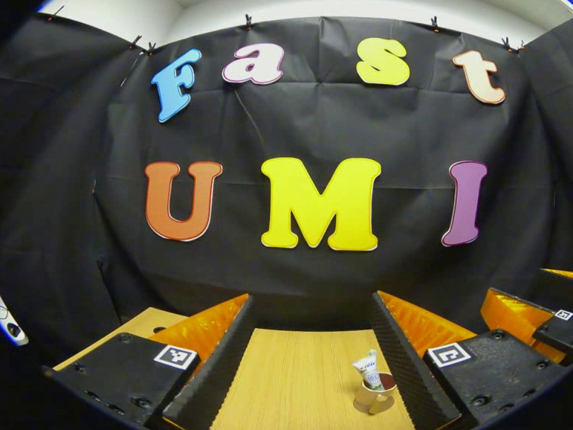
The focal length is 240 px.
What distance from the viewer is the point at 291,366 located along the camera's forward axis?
1.150 feet

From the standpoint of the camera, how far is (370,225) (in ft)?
1.20

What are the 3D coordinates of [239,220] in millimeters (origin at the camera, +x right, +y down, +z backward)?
(-82, 12, -404)

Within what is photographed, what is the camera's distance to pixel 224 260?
417 mm

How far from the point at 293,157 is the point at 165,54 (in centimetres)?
43.6

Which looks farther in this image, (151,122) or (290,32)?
(151,122)

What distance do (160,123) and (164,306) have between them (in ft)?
1.46

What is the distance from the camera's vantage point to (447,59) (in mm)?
287

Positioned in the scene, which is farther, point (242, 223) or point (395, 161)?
point (242, 223)

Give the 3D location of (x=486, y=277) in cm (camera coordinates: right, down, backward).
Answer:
(40.0, 16.0, -33.7)

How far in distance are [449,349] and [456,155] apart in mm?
387

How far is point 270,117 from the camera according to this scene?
344mm

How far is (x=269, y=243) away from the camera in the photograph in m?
0.40

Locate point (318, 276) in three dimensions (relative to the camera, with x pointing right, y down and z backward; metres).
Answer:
(0.054, 0.124, -0.401)

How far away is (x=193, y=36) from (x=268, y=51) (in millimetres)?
227

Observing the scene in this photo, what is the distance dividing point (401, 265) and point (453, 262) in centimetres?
11.1

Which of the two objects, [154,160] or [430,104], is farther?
[154,160]

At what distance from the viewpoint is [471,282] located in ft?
1.16

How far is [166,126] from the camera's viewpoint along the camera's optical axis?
0.38m

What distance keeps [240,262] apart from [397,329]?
343 mm

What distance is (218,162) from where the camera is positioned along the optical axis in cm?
38.5
